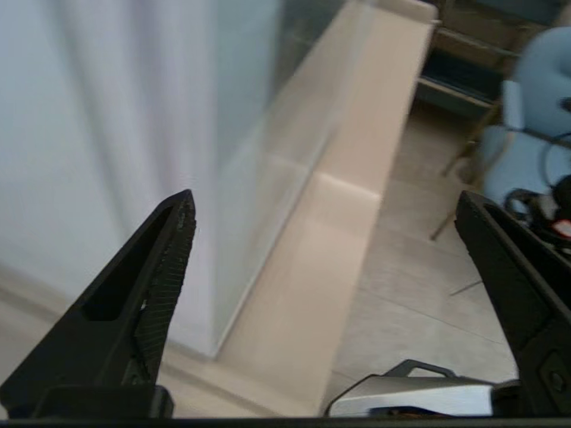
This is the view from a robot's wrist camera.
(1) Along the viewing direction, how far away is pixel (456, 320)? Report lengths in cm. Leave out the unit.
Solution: 136.4
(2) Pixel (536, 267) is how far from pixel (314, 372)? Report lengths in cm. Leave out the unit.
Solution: 26.3
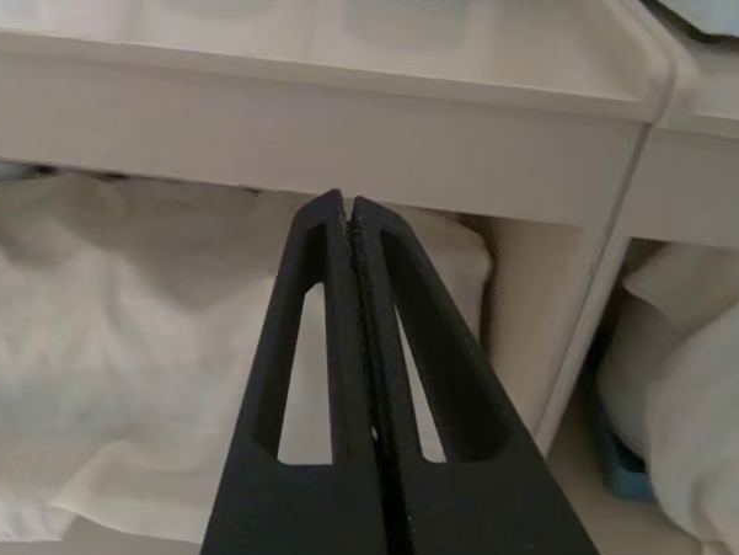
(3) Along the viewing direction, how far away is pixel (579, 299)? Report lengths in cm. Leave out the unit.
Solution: 65.7
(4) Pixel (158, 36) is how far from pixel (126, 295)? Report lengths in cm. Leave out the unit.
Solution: 32.2
